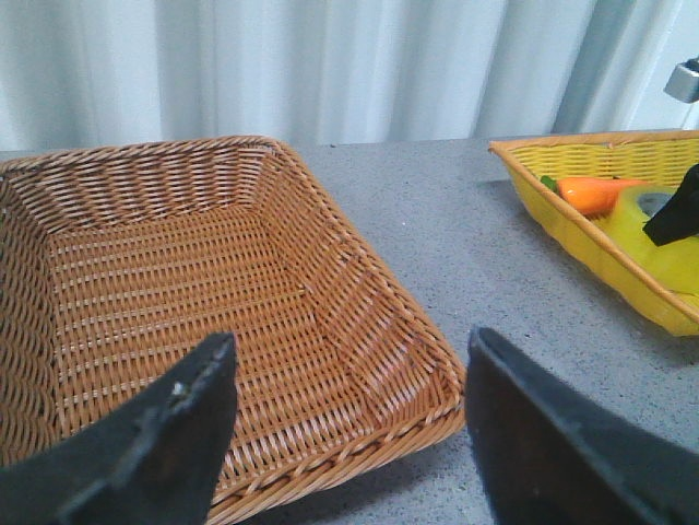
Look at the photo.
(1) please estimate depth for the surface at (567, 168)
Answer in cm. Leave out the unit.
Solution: 58
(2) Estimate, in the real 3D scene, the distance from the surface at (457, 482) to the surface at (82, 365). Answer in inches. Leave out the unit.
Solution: 9
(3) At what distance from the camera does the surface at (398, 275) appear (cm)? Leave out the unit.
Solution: 46
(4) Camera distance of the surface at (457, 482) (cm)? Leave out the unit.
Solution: 31
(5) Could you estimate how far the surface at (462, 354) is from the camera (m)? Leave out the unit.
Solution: 0.39
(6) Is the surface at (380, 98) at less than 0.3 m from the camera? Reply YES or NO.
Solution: NO
